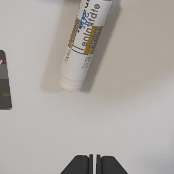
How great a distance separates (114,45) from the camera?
0.675 ft

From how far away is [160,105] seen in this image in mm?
229

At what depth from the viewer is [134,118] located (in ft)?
0.779

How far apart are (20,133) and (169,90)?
0.131 meters

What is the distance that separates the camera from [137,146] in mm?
253

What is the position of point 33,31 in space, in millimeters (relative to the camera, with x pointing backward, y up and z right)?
(-204, 40, -38)

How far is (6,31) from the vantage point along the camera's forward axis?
20.5 cm

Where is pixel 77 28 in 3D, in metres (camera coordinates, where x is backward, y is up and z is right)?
(-0.184, 0.038, -0.006)

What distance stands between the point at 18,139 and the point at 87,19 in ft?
0.437

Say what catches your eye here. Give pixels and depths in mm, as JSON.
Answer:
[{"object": "marker", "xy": [88, 24], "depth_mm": 180}]

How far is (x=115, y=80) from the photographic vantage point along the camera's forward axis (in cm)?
22.0

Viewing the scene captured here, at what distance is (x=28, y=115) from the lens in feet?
0.796

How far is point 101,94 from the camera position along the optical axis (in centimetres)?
22.7
